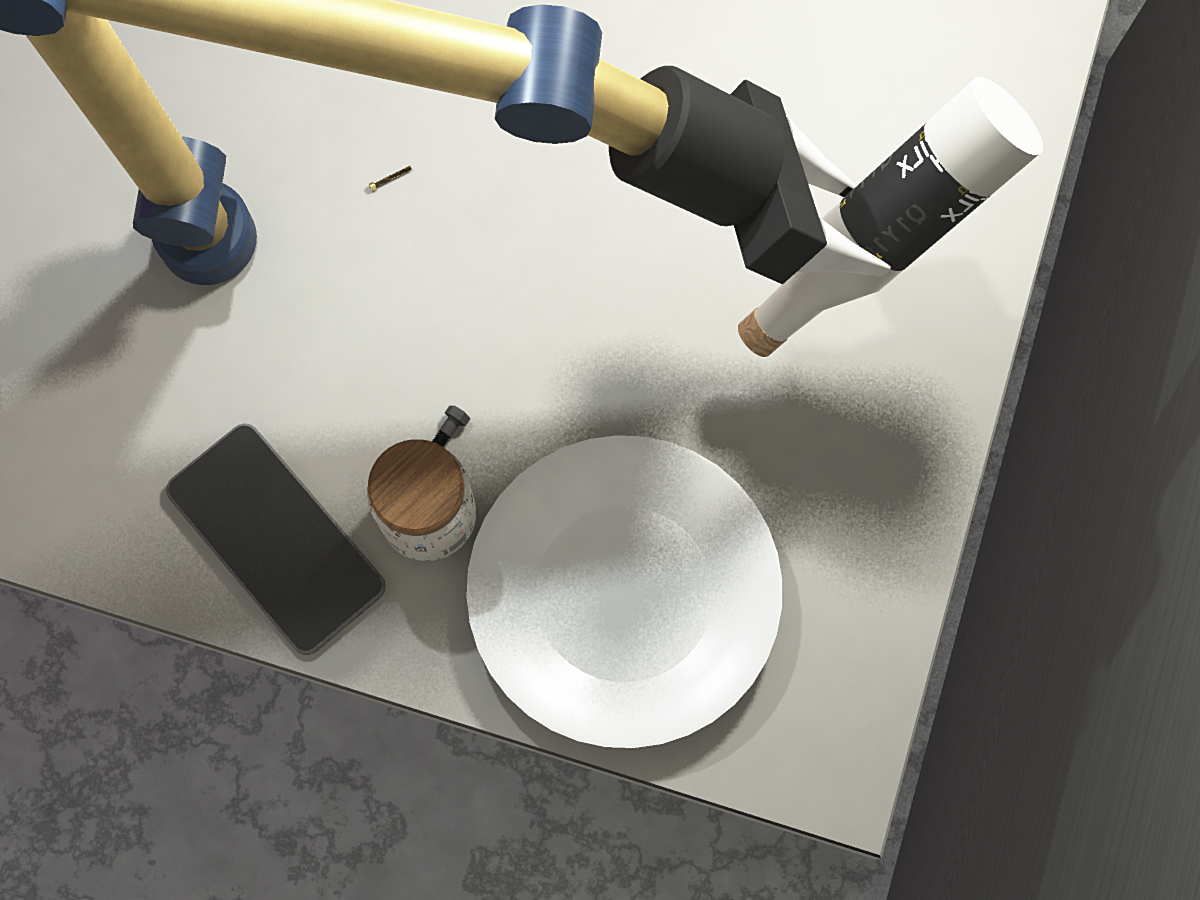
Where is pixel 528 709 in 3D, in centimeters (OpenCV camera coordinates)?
(-4.7, 17.2, 118.7)

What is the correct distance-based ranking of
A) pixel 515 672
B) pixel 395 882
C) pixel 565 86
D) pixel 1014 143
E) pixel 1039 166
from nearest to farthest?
pixel 565 86 < pixel 1014 143 < pixel 515 672 < pixel 1039 166 < pixel 395 882

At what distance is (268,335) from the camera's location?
127.4 centimetres

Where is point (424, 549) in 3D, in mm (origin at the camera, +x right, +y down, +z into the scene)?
(-117, 66, 1187)

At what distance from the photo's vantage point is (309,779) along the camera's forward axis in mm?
2033

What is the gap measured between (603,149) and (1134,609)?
512mm

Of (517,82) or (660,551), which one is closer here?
(517,82)

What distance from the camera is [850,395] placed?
1264 mm

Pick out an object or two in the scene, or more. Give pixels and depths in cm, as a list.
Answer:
- phone (276, 539): 123.0 cm
- jar (421, 500): 114.8 cm

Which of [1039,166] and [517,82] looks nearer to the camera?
[517,82]

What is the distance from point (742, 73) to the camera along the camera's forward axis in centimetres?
132.3

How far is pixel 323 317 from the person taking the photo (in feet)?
4.189

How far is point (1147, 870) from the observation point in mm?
1080

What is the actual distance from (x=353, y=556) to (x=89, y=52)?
0.402 m

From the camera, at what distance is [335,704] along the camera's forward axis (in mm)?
2054

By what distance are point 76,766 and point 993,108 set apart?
1396mm

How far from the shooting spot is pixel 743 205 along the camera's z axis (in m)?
1.048

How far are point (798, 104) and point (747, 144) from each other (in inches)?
11.96
